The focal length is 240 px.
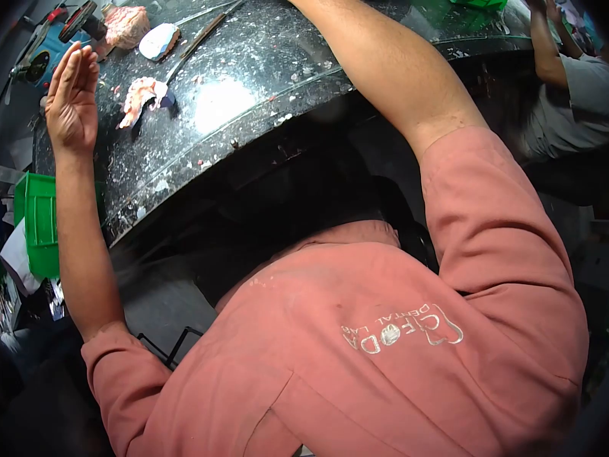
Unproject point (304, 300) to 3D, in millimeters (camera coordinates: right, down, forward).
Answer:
(1, 71, 225)

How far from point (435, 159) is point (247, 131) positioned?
0.18 m

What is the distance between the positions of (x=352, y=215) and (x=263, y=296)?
0.22 metres

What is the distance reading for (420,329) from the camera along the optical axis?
14.3 centimetres

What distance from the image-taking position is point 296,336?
207 mm

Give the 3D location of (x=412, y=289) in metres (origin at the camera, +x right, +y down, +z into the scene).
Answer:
(0.096, 0.053, 0.187)

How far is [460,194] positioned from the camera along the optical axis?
0.14 metres

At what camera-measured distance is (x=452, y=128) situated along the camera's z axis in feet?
0.51

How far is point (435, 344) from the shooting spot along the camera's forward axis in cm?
12.4

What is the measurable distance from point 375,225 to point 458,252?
0.28 m

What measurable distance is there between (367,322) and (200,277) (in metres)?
0.41

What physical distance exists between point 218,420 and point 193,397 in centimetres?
4.0

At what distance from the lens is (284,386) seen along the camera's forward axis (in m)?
0.15

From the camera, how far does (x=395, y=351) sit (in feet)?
0.46

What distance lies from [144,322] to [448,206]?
1449 millimetres

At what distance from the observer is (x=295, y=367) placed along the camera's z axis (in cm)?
16.6

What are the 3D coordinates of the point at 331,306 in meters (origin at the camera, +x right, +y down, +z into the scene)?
(0.024, 0.068, 0.196)

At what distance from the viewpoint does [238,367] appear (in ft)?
0.58
